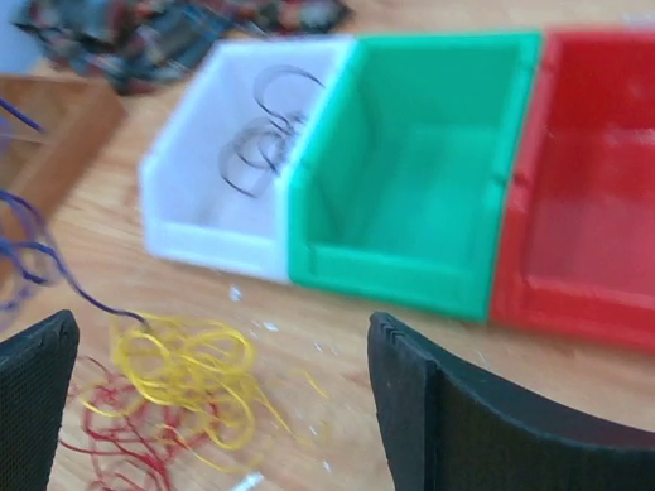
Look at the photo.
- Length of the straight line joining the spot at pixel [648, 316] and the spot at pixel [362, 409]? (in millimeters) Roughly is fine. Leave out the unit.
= 152
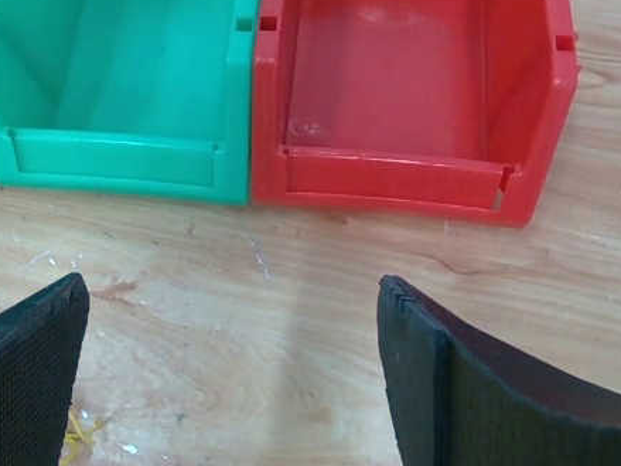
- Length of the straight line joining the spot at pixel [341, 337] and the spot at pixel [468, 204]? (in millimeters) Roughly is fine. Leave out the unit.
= 81
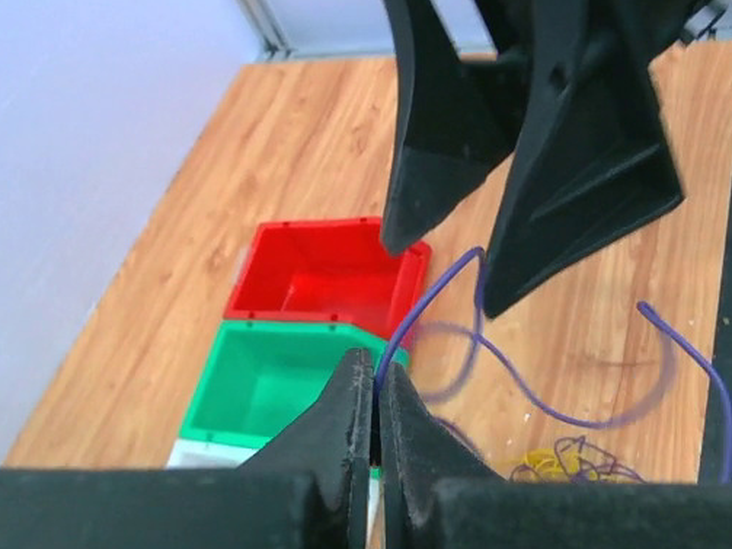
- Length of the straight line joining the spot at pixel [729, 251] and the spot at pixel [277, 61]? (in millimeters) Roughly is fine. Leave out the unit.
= 699
